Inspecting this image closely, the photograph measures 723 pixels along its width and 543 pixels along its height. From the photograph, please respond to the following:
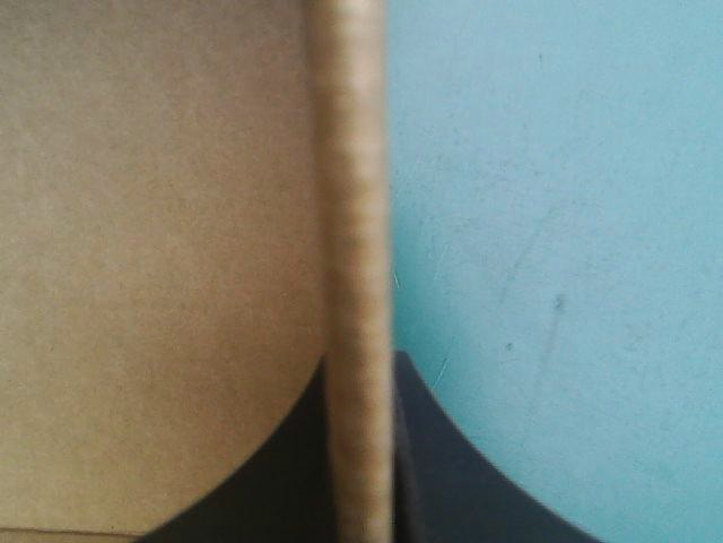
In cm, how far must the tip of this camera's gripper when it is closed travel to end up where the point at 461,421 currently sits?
21.8

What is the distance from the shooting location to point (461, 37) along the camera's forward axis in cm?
33.3

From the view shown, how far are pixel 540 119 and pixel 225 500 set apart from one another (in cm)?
30.4

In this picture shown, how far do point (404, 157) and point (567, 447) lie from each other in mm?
189

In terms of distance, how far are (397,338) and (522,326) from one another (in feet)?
0.24

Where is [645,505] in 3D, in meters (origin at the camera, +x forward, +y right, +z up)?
(0.309, 0.157, -0.142)

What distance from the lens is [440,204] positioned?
33.1 centimetres

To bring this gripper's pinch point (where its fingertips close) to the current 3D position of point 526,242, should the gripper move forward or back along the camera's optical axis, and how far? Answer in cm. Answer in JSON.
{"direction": "forward", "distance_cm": 20.2}

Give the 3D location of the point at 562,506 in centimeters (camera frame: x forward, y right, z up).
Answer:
(31.3, 11.2, -14.5)

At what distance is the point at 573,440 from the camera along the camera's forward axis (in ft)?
1.03

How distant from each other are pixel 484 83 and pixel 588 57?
0.06 meters

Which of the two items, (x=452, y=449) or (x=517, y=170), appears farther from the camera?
(x=517, y=170)

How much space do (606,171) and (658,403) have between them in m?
0.13

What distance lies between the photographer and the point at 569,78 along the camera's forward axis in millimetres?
326

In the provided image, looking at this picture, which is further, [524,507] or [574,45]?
[574,45]

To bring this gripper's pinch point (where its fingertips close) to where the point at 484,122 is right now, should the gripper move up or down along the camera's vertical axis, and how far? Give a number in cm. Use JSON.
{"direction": "up", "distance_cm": 10.4}

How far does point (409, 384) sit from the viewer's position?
0.10 m

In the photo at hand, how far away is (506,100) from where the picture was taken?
329mm

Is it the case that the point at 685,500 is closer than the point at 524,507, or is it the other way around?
the point at 524,507

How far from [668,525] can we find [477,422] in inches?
4.50

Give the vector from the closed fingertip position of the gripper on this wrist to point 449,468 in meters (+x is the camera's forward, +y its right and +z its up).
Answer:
(-0.046, 0.011, 0.002)

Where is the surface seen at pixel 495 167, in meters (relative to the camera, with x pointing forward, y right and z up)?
(0.328, 0.079, 0.045)

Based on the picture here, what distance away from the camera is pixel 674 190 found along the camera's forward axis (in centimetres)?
31.8

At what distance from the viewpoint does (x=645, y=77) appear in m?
0.32

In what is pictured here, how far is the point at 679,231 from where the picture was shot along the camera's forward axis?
1.037 ft
